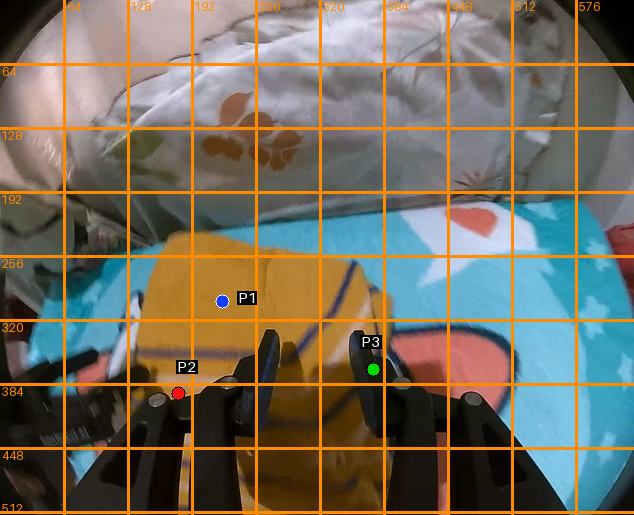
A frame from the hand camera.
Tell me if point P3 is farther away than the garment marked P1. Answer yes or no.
no
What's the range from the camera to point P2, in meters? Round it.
0.13 meters
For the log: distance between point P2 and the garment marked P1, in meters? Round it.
0.08 meters
